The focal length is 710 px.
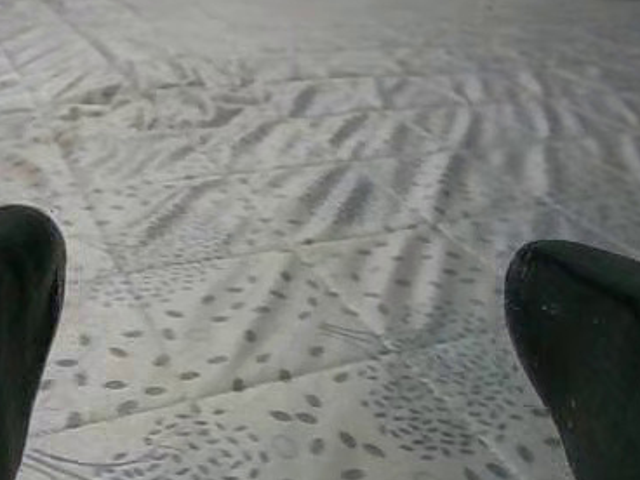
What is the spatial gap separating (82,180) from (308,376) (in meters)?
0.23

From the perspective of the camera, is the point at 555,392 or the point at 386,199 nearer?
the point at 555,392

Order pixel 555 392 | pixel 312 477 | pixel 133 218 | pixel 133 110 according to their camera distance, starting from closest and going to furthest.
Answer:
pixel 555 392, pixel 312 477, pixel 133 218, pixel 133 110

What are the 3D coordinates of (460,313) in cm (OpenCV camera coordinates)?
(7.0, 3.7, 36.9)

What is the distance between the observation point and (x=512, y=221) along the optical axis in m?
0.47

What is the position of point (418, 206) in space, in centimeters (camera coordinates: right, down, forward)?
(6.4, -2.3, 47.4)

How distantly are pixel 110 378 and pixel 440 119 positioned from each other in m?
0.42

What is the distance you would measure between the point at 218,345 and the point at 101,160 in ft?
0.73

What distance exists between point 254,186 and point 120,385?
21.0 centimetres

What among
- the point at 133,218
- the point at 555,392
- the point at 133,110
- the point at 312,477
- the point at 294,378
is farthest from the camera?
the point at 133,110

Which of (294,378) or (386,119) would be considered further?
(386,119)

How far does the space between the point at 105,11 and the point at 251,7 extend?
20.3cm

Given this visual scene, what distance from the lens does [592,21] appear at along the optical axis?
106.1 cm

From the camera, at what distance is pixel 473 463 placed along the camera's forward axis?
0.920 feet

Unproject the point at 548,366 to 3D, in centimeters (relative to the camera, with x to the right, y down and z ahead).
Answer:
(2.9, 1.6, 9.5)

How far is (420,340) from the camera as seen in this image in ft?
1.13

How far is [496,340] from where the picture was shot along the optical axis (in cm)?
35.3

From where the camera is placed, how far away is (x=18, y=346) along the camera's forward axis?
0.265 ft

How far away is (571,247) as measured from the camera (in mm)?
99

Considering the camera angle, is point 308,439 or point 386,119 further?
point 386,119

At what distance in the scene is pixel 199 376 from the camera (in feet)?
1.00

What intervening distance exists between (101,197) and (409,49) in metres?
0.50

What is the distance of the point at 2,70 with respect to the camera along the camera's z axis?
0.65m
